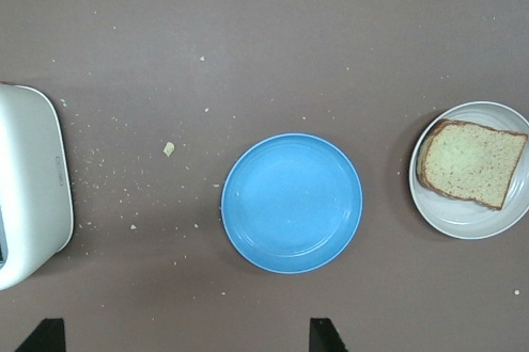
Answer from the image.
true width of the blue plate ... 0.200 m
depth to the blue plate ... 0.596 m
